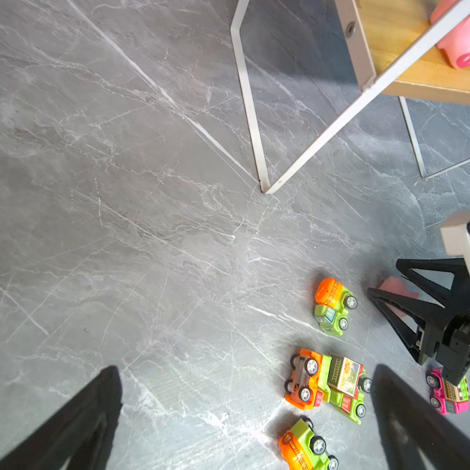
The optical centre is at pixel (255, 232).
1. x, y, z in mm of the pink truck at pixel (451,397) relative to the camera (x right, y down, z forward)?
(233, 179, 302)
